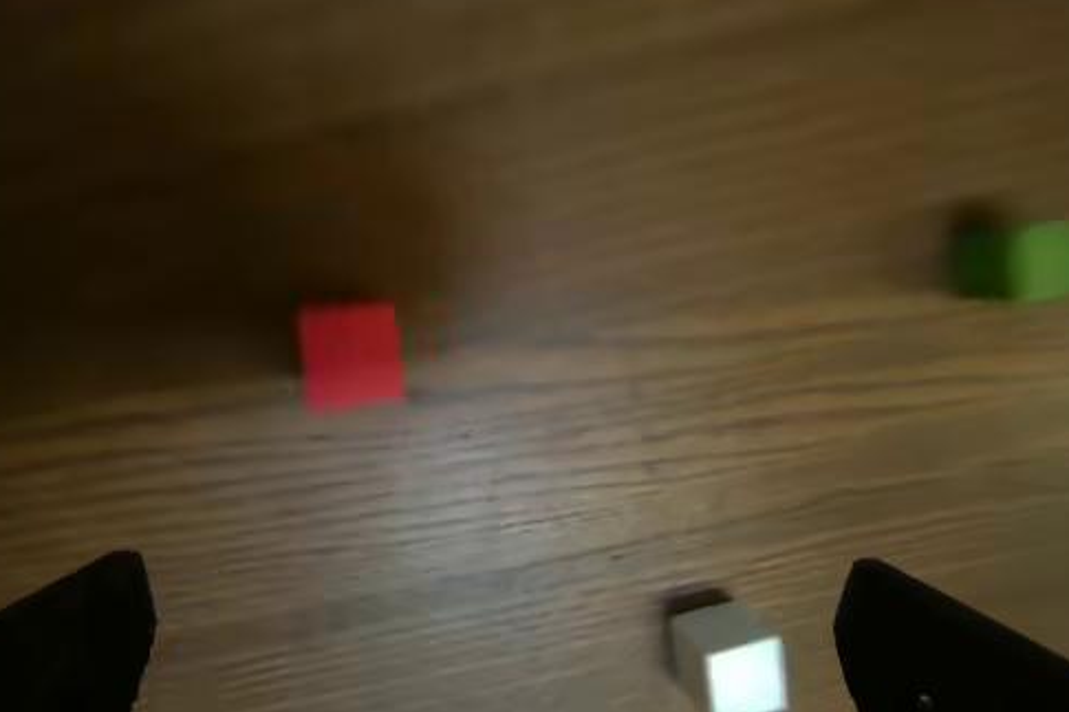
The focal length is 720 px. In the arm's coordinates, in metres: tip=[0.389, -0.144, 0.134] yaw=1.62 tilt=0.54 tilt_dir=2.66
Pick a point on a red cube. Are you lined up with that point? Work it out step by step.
Red cube: pixel (351, 353)
Going straight down, the gripper lands at: (389, 440)
Error right in the image ≈ -0.014 m
Error up in the image ≈ 0.030 m
Image right, in the arm's axes = (cos(yaw), sin(yaw)) = (cos(1.62), sin(1.62)) = (-0.049, 0.999)
Image up, in the arm's axes = (-sin(yaw), cos(yaw)) = (-0.999, -0.049)
Move = error right × image right + error up × image up = -0.014 × (-0.049, 0.999) + 0.030 × (-0.999, -0.049) = (-0.029, -0.015) m
New position = tip + move = (0.389, -0.144) + (-0.029, -0.015) = (0.360, -0.159) m
Distance to move = √((-0.029)² + (-0.015)²) = 0.033 m
Lined up (within 0.02 m)? 0.033 ≥ 0.02, so no
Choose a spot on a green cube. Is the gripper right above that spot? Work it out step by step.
Green cube: pixel (1026, 263)
Going straight down, the gripper lands at: (389, 440)
Error right in the image ≈ 0.223 m
Error up in the image ≈ 0.063 m
Image right, in the arm's axes = (cos(yaw), sin(yaw)) = (cos(1.62), sin(1.62)) = (-0.049, 0.999)
Image up, in the arm's axes = (-sin(yaw), cos(yaw)) = (-0.999, -0.049)
Move = error right × image right + error up × image up = 0.223 × (-0.049, 0.999) + 0.063 × (-0.999, -0.049) = (-0.074, 0.220) m
New position = tip + move = (0.389, -0.144) + (-0.074, 0.220) = (0.315, 0.076) m
Distance to move = √((-0.074)² + 0.220²) = 0.232 m
Lined up (within 0.02 m)? 0.232 ≥ 0.02, so no
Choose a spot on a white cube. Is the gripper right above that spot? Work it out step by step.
White cube: pixel (730, 660)
Going straight down, the gripper lands at: (389, 440)
Error right in the image ≈ 0.108 m
Error up in the image ≈ -0.068 m
Image right, in the arm's axes = (cos(yaw), sin(yaw)) = (cos(1.62), sin(1.62)) = (-0.049, 0.999)
Image up, in the arm's axes = (-sin(yaw), cos(yaw)) = (-0.999, -0.049)
Move = error right × image right + error up × image up = 0.108 × (-0.049, 0.999) + (-0.068) × (-0.999, -0.049) = (0.063, 0.111) m
New position = tip + move = (0.389, -0.144) + (0.063, 0.111) = (0.452, -0.033) m
Distance to move = √(0.063² + 0.111²) = 0.128 m
Lined up (within 0.02 m)? 0.128 ≥ 0.02, so no
